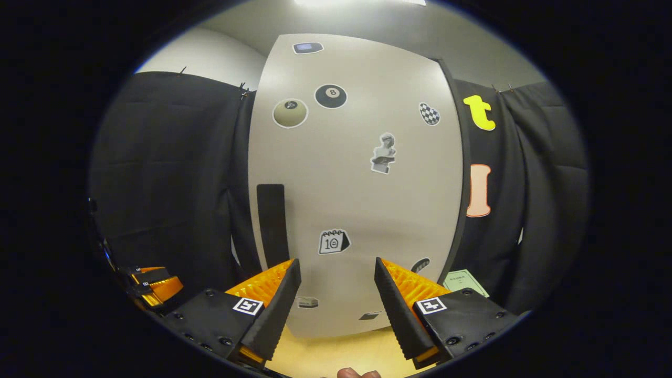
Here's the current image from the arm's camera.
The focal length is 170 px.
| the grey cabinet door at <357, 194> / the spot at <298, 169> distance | 7.8 centimetres |
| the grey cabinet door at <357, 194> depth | 20.2 centimetres |
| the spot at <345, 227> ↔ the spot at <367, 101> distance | 19.2 centimetres |
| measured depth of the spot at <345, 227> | 20.4 centimetres |
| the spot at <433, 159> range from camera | 21.4 centimetres |
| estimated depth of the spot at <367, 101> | 19.3 centimetres |
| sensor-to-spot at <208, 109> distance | 77.0 centimetres |
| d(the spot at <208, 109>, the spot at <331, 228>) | 127.6 centimetres |
